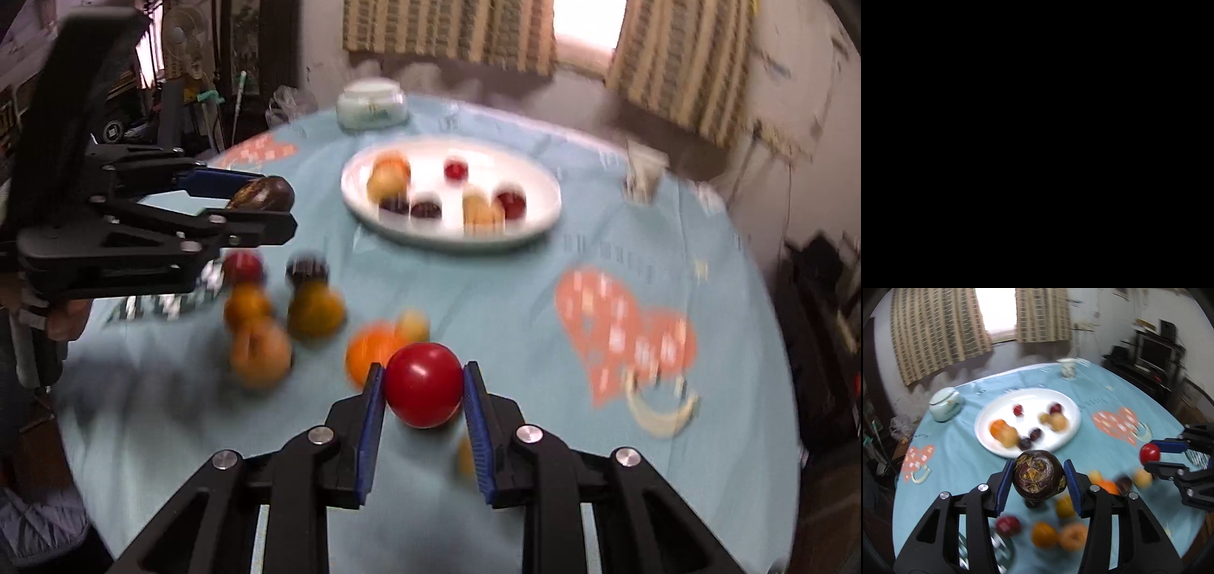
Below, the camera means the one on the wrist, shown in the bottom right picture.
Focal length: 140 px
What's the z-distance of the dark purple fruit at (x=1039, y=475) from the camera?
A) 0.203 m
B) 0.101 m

B

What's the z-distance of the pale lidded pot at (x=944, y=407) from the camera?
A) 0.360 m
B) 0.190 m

A

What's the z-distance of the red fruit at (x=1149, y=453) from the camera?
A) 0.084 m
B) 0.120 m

B

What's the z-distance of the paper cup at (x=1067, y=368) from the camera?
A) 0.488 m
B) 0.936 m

A

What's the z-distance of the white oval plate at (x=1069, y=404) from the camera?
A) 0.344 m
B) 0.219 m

A

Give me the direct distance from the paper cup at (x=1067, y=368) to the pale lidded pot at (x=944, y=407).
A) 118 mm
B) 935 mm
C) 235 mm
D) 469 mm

D

